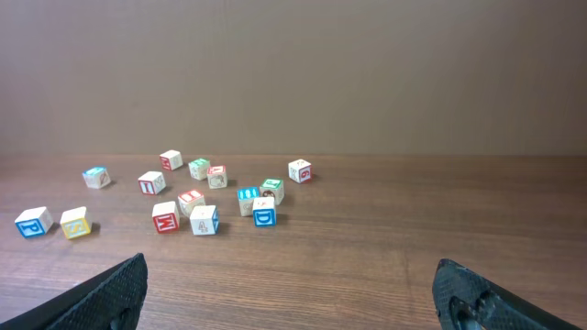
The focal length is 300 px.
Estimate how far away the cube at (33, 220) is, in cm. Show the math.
Physical size ≈ 4.0 cm
Edges: (31, 209), (36, 235)
Size in pixels = √((36 − 31)² + (235 − 209)²) = 26 px
Distance = focal length × physical size / size in pixels = 300 × 4.0 / 26 = 46.2 cm
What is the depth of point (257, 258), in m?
0.367
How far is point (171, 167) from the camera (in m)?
0.608
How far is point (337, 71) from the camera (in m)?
0.556
